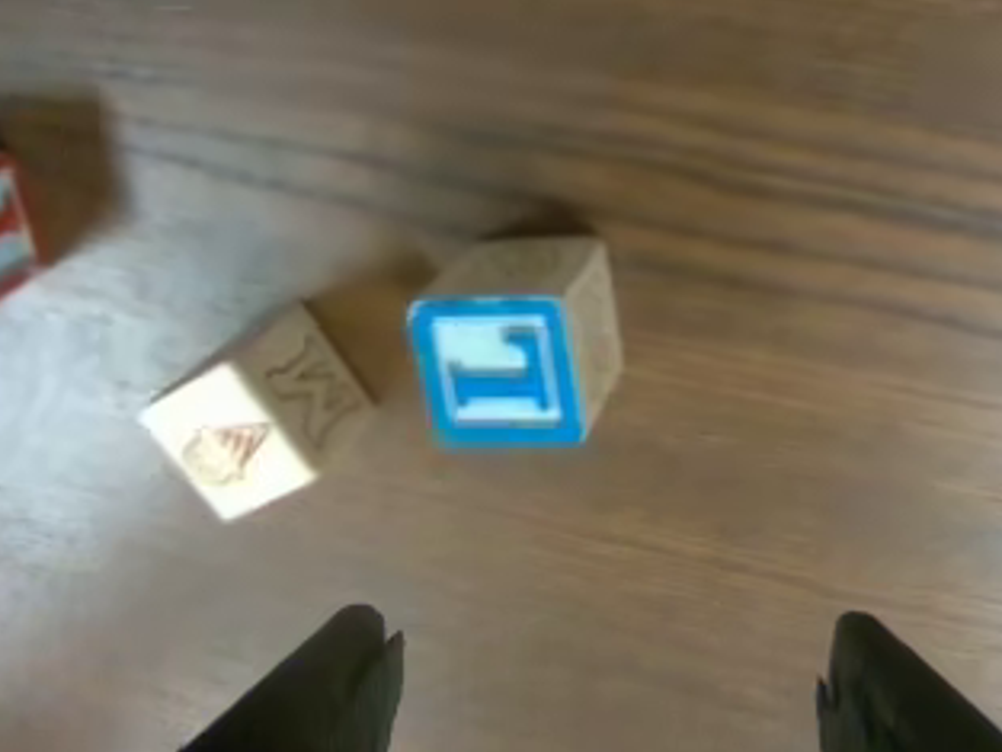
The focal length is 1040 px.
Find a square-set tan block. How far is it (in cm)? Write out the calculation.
Location: (260, 417)
Endpoints: (184, 475), (340, 362)
Span in the image = √((340 − 184)² + (475 − 362)²) = 193 px
Real span ≈ 4.0 cm
Depth = focal length × real span / span in the image = 1040 × 4.0 / 193 = 21.6 cm
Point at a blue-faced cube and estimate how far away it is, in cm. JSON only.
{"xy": [517, 318], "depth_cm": 18.2}
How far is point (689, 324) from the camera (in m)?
0.211
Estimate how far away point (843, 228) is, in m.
0.196
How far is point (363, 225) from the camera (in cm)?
22.2
